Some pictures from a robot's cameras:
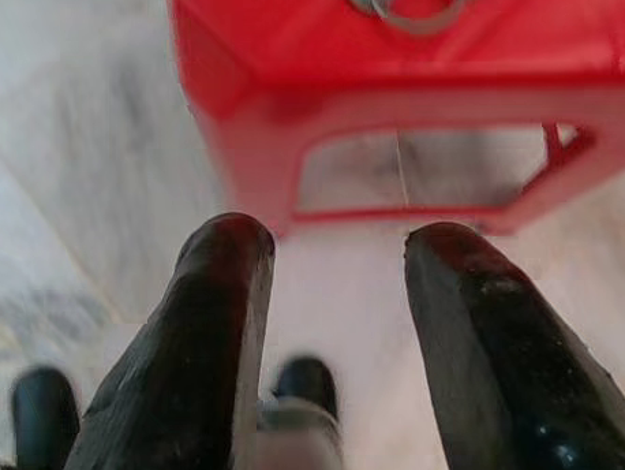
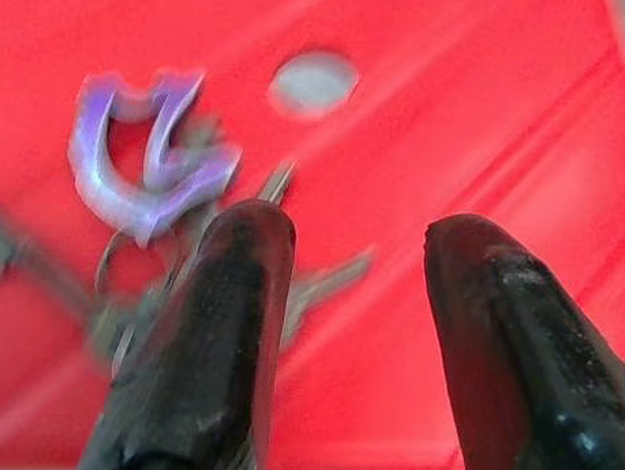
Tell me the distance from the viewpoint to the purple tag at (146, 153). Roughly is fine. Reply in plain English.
The distance from the camera to the purple tag at (146, 153) is 18 cm.
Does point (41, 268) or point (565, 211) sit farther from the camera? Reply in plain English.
When point (41, 268) and point (565, 211) are compared by camera distance, the farther is point (565, 211).
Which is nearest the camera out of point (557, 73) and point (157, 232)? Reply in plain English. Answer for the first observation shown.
Of point (557, 73) and point (157, 232), the camera is closer to point (557, 73).
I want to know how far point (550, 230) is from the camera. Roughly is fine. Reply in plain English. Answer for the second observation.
The estimated depth of point (550, 230) from the camera is 19 cm.
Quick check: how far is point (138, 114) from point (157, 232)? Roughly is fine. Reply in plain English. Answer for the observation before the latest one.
Going straight from point (138, 114) to point (157, 232) covers 15 cm.
